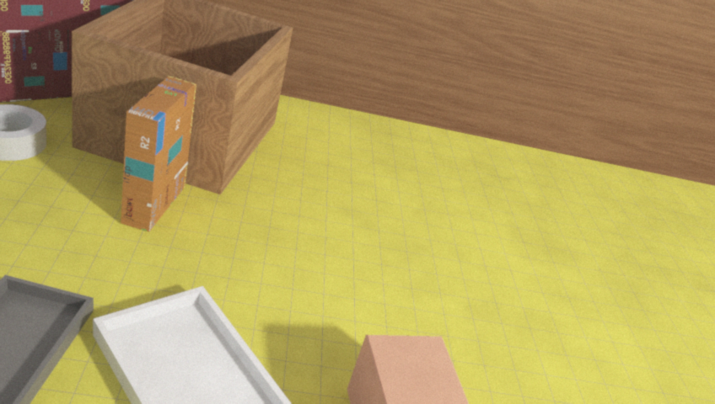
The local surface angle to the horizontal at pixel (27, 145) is 90 deg.
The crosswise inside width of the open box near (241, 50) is 0.108 meters.
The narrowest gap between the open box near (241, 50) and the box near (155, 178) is 0.006 meters.
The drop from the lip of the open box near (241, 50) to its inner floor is 0.088 meters.
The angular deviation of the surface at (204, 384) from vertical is 90 deg.
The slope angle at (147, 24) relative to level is 90 deg.
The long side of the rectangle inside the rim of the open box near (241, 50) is 0.124 meters.
